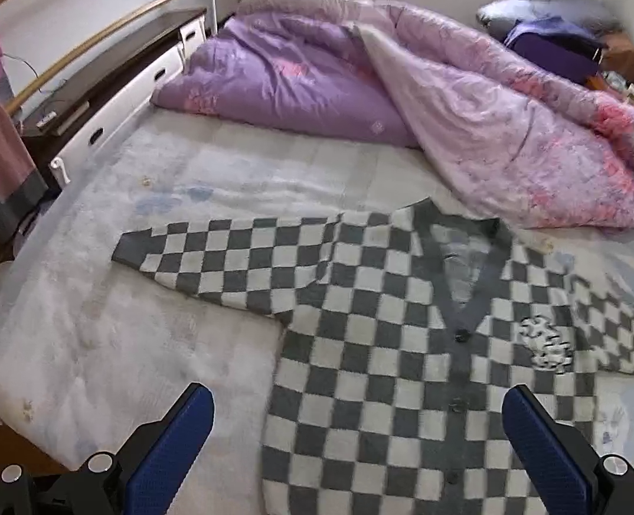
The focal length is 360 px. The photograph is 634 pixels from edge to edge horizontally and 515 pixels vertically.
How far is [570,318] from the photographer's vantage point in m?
0.558

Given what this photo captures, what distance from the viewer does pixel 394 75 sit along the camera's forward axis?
816 millimetres

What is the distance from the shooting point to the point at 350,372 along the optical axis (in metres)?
0.527

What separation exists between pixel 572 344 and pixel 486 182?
0.408 m

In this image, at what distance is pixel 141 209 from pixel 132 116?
41.9 centimetres

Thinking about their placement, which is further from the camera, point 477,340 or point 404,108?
point 404,108

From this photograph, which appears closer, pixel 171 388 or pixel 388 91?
pixel 171 388

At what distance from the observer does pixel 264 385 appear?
525mm

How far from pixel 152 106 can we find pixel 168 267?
2.043 feet

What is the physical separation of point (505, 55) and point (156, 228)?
3.560ft

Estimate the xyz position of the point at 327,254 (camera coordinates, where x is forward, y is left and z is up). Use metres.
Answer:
(0.644, -0.018, 0.006)

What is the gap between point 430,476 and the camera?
16.77 inches

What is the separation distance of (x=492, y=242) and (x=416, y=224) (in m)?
0.172

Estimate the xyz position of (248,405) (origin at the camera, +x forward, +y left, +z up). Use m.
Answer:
(0.506, 0.108, -0.219)

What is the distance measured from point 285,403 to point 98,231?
539 millimetres

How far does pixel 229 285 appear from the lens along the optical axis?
2.022 feet

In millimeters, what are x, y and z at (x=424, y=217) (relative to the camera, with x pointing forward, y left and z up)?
(691, -210, 82)

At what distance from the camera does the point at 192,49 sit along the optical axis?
76.75 inches

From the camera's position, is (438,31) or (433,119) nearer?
(433,119)

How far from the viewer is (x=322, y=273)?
24.44 inches

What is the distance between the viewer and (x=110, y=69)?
1.393 metres

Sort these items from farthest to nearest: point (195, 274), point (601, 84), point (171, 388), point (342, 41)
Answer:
point (601, 84), point (342, 41), point (195, 274), point (171, 388)

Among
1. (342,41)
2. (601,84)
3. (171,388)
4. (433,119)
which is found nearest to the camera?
(171,388)
